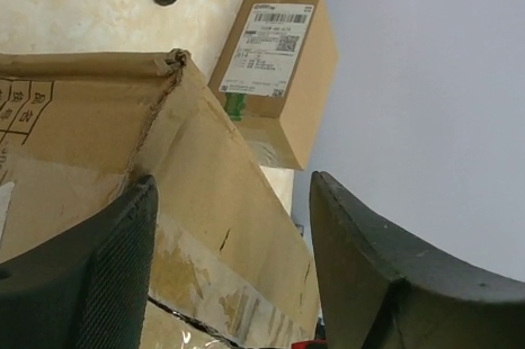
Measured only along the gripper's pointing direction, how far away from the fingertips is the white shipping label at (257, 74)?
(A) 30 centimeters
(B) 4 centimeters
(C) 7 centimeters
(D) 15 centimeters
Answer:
(A) 30 centimeters
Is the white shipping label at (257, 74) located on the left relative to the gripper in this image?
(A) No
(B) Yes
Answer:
(A) No
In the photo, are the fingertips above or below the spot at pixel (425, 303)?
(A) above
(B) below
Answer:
(A) above
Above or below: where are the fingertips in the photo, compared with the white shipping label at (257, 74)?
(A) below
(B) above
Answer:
(A) below
